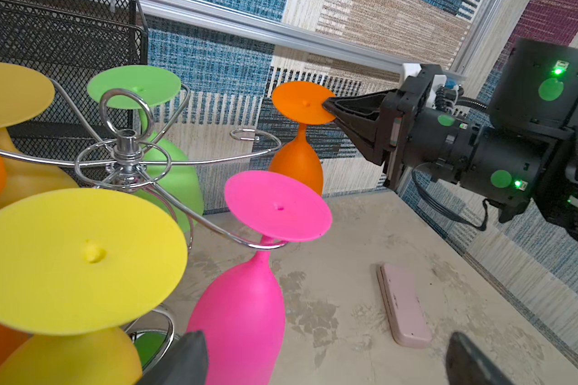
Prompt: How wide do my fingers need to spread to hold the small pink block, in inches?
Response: 2.8

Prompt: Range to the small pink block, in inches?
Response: 23.1

